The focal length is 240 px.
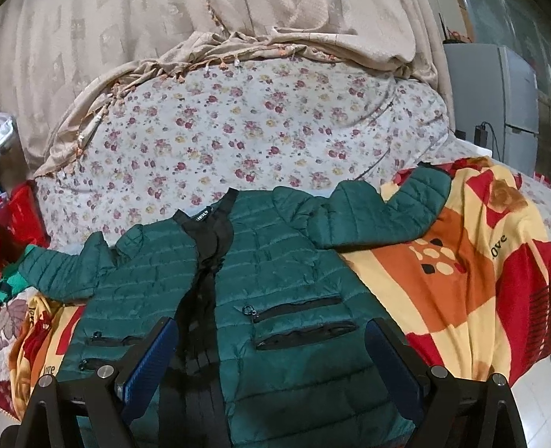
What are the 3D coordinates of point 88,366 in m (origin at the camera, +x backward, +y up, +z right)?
(-0.213, -0.185, -0.256)

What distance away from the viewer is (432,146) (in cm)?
66.5

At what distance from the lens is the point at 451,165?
513 millimetres

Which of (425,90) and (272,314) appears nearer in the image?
(272,314)

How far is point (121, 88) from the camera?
1.976 feet

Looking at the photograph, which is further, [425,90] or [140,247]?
[425,90]

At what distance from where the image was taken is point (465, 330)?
21.9cm

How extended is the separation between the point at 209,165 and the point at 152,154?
7.08 inches

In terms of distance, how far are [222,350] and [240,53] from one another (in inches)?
29.28

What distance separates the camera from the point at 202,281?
14.28 inches

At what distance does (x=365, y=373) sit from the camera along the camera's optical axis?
18.4 cm

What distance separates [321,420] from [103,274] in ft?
1.518

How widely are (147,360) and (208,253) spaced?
1.230ft

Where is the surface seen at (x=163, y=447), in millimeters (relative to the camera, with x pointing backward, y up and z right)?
(-139, -210, -107)

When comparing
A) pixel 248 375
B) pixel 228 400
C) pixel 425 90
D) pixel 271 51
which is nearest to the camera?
pixel 228 400

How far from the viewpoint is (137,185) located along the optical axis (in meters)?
0.624

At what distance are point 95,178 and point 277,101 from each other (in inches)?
24.12

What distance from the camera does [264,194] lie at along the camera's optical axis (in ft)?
1.814

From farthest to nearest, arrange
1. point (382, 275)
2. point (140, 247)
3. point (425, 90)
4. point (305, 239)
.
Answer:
point (425, 90), point (140, 247), point (305, 239), point (382, 275)

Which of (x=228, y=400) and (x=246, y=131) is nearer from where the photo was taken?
(x=228, y=400)

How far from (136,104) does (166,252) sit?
0.503 m

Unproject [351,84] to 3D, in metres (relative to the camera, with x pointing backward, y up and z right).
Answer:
(-0.635, 0.435, 0.232)

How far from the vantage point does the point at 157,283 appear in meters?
0.378
